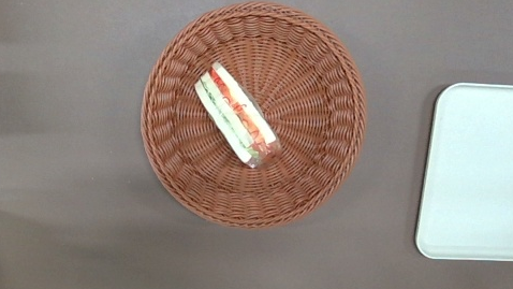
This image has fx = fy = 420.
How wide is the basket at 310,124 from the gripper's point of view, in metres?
0.291 metres
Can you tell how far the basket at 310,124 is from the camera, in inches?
It's 23.0 inches away.
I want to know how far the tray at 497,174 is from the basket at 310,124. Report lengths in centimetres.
~29.9 centimetres
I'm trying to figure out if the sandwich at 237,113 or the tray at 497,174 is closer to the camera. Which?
That's the sandwich.
